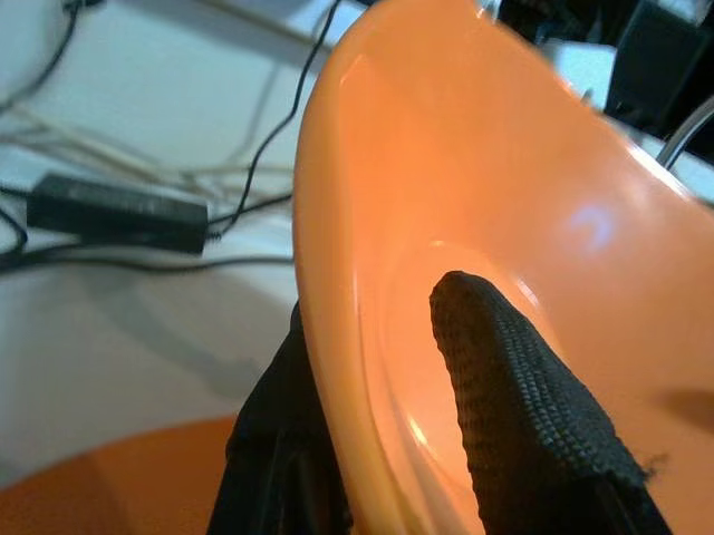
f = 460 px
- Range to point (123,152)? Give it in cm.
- About 40.0 centimetres from the camera.
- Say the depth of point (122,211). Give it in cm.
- Approximately 37.0 centimetres.
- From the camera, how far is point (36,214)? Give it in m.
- Depth: 0.347 metres.
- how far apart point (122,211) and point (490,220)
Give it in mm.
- Approximately 313 millimetres.
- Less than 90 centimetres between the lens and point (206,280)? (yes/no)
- yes
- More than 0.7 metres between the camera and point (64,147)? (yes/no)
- no
